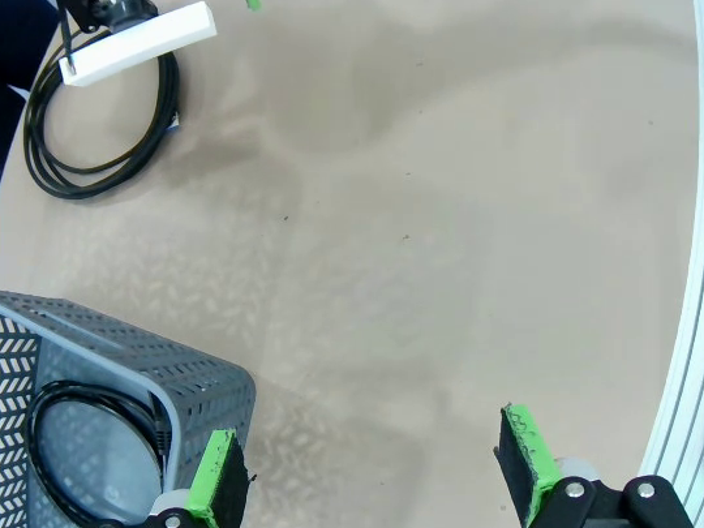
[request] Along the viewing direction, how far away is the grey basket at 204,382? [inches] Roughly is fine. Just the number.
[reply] 10
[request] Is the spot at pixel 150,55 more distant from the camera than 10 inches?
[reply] No
